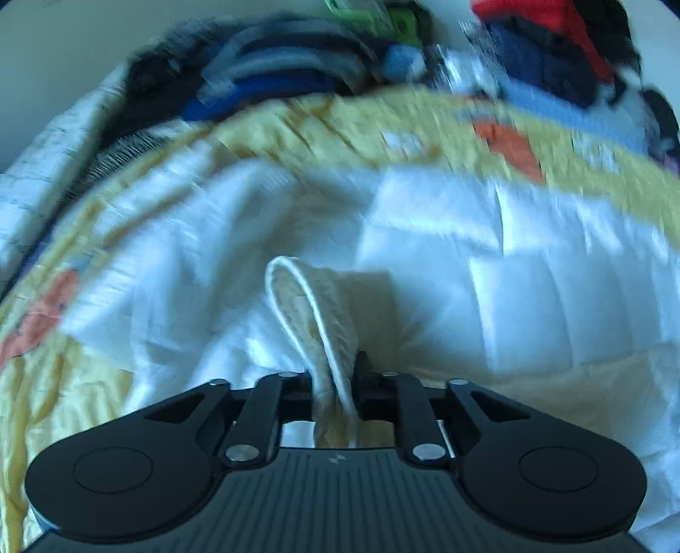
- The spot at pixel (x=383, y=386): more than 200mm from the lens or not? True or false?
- False
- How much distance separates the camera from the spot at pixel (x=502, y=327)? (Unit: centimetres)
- 18.2cm
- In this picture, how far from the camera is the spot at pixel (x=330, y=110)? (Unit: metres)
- 0.399m
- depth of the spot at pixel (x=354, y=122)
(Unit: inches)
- 14.9in
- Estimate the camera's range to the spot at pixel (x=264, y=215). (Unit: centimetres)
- 17.9cm
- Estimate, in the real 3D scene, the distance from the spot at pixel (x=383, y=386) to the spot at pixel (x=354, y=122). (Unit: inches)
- 14.6in
